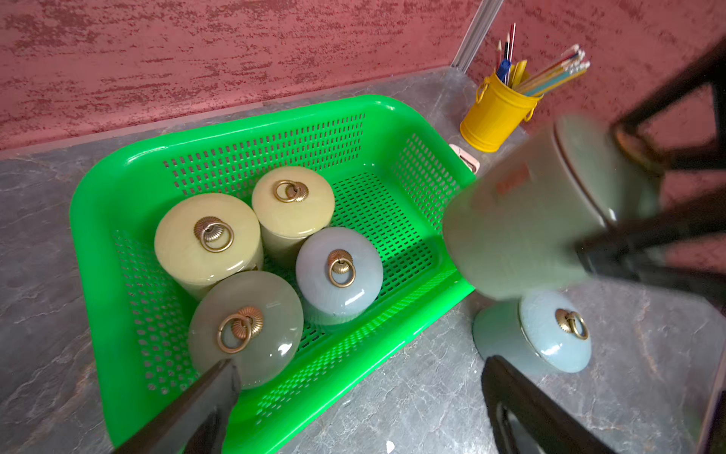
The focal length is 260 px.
Q1. The location of the olive-grey canister seen at column 245, row 326: how do I move the pale blue canister seen at column 339, row 267 there, using the camera's left/right, up/down and forward/back? Use cm. Positive means right and up and forward. Answer in JSON.
A1. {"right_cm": -6.4, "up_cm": -3.3, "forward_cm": -4.2}

Q2. For the olive-grey canister seen at column 245, row 326 to reach the cream canister seen at column 207, row 235, which vertical direction in the image does it need to move? Answer in JSON.
A2. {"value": "up"}

Q3. Assuming the gripper stays put, which way should the cream canister seen at column 207, row 235 be moved to align with it? Answer left or right. Answer in JSON.
A3. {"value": "right"}

